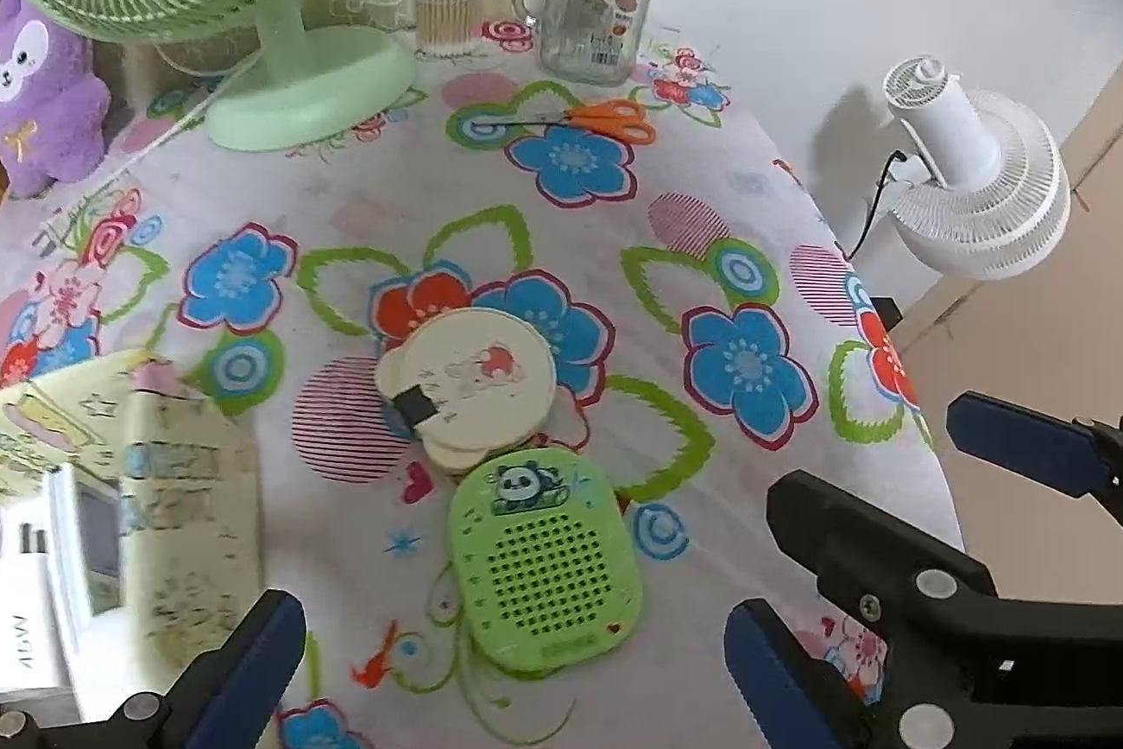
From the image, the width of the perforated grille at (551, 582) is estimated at 5 cm.
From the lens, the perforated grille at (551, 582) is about 21 cm away.
